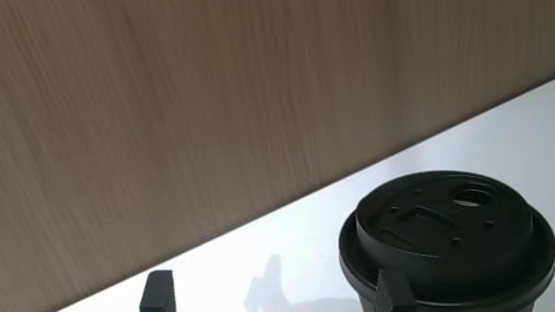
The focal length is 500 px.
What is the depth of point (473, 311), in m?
0.178
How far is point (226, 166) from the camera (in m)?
0.394
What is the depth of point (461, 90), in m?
0.463
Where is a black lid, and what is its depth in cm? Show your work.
Pixel: (474, 250)
Opposite edges: (342, 234), (554, 255)
Apparent size = sqrt((554 - 342)^2 + (255 - 234)^2) = 213 px
True size ≈ 8.2 cm
Depth = focal length * true size / apparent size = 500 * 8.2 / 213 = 19.2 cm
